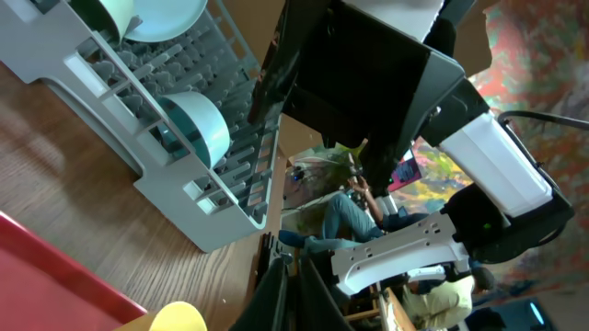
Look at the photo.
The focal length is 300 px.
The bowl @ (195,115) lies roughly 301 mm from the fingertips.
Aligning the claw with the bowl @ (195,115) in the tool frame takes 119 mm left and 30 mm down.
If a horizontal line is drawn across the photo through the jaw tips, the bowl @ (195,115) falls above it.
